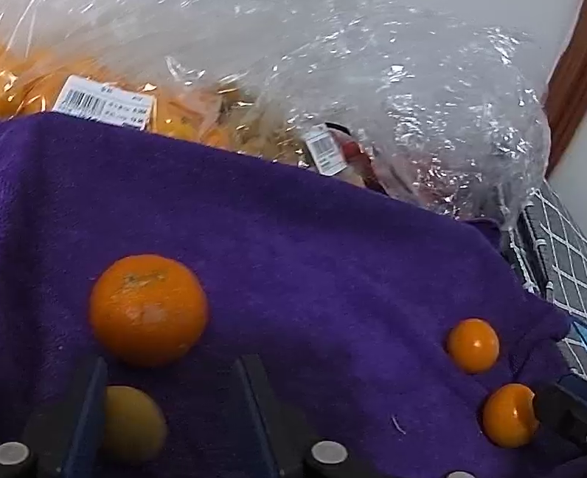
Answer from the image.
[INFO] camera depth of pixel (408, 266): 31.1 cm
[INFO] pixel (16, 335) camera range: 12.0 cm
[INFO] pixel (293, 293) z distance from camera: 23.2 cm
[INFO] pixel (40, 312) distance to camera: 14.6 cm
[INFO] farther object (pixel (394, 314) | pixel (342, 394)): pixel (394, 314)
